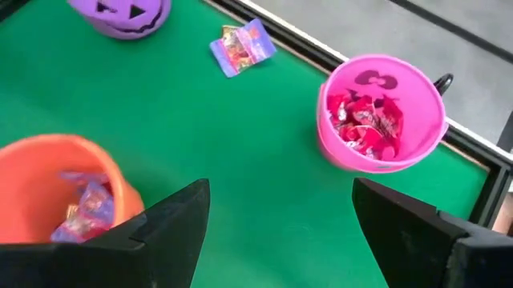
Which of the orange bucket seen at column 38, row 194 and the purple bucket seen at column 127, row 19 has the smaller distance to the fingertips? Tell me briefly.
=> the orange bucket
What's the remaining forward stroke to the pink bucket seen at column 377, row 75? No need to be exact. Answer in a sentence.
=> I'd say 275 millimetres.
Could you tell me how far to the left or right the pink bucket seen at column 377, row 75 is from the fingers? No need to be exact. Tell me briefly.
=> Should be 149 millimetres to the right.
In the gripper's camera frame: up or down to point at the pink bucket seen at column 377, row 75? Answer in a sentence.
=> Shift up.
